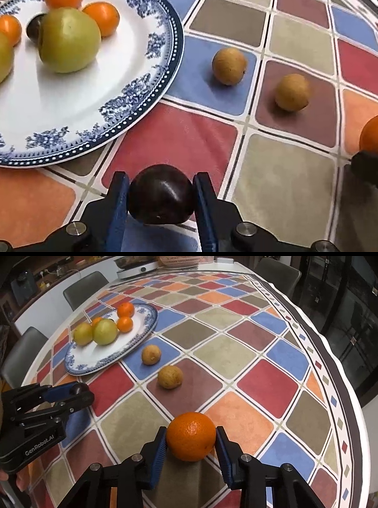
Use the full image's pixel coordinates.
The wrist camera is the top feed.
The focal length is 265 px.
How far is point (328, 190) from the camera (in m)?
0.14
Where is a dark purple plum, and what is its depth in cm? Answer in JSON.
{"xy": [162, 199], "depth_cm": 10.0}
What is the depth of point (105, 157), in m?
0.16
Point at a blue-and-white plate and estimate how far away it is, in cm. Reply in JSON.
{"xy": [78, 139], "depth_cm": 15.3}
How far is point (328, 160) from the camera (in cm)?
15.6
